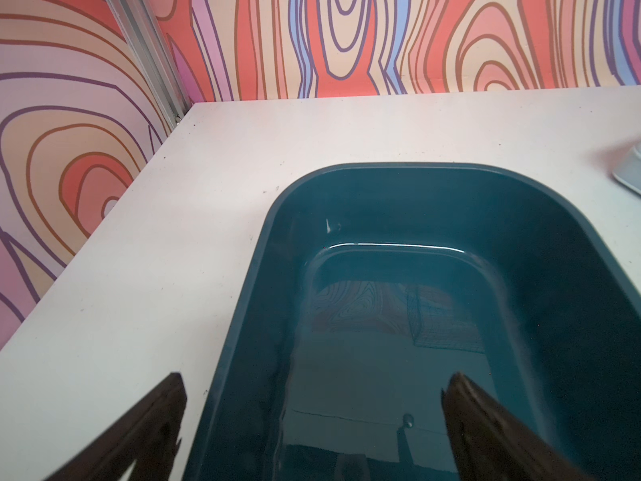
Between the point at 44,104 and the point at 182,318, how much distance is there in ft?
0.827

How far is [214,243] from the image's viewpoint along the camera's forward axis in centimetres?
23.5

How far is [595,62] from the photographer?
1.143 feet

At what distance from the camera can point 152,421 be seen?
0.076m

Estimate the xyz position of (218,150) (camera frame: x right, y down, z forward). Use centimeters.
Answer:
(-12.7, -10.4, 32.7)

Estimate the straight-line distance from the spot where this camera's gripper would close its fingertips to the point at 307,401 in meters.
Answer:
0.072

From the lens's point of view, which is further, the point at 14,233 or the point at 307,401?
the point at 14,233

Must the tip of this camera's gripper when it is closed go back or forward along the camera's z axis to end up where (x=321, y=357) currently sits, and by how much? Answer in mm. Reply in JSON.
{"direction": "forward", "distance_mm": 75}

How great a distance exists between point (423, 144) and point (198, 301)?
10.61 inches

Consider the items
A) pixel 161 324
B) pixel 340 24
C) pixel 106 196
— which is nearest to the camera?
pixel 161 324

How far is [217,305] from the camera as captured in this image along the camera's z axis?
0.198 meters

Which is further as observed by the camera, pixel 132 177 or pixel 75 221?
pixel 132 177

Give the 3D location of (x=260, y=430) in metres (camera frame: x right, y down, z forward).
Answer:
(-0.031, 0.092, 0.139)

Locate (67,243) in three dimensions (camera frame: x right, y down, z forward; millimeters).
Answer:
(-267, 3, 274)

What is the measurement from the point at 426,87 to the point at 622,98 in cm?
22.0

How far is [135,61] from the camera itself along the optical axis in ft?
1.176

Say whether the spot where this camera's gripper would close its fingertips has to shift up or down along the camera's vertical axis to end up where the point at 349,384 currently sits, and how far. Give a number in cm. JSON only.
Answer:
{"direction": "down", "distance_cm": 3.1}

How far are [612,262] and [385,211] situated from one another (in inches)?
4.73

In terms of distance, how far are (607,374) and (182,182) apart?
347 mm

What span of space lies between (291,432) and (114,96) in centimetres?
40.3

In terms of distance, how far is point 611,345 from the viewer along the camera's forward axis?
0.390 ft

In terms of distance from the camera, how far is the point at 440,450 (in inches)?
5.50

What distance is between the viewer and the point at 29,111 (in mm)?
239

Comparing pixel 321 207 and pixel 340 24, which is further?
pixel 340 24

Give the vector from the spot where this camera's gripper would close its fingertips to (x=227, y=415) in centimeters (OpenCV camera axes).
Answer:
(-3.6, 1.9, 1.5)

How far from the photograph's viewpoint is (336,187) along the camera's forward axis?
0.196 meters

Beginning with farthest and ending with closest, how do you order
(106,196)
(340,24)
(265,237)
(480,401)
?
(340,24), (106,196), (265,237), (480,401)
